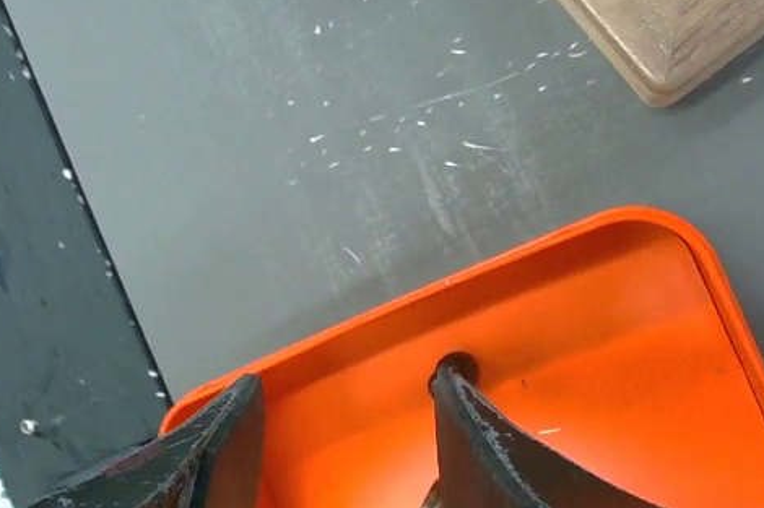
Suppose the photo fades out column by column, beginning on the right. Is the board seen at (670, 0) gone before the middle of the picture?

Yes.

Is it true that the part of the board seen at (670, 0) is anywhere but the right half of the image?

No.

